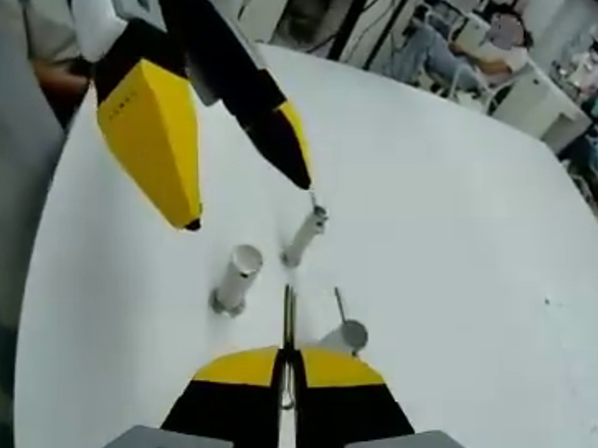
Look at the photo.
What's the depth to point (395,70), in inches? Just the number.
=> 79.0
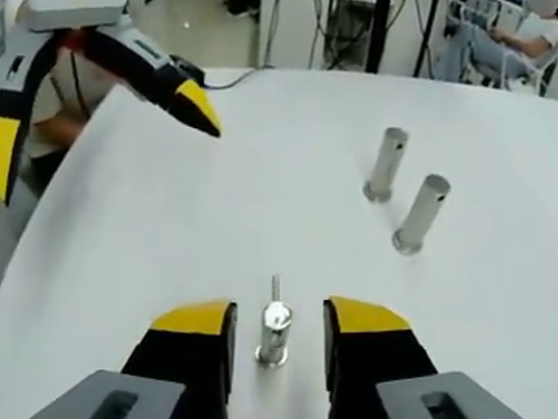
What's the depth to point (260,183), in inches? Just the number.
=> 11.2
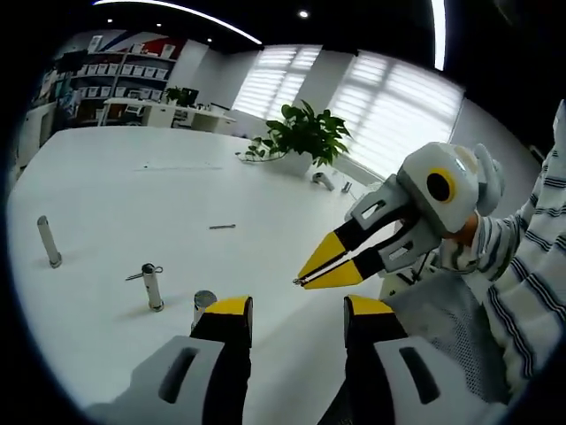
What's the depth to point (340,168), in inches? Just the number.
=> 94.4
